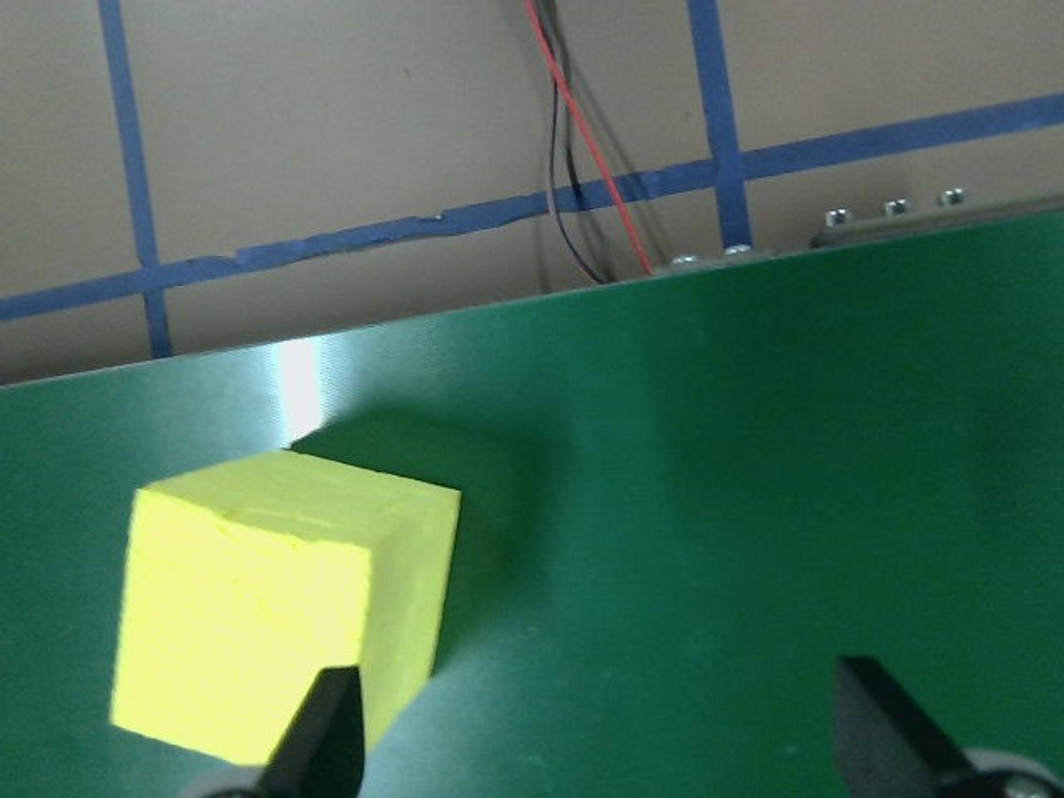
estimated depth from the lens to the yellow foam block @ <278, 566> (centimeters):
17.4
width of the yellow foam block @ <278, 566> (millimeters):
81
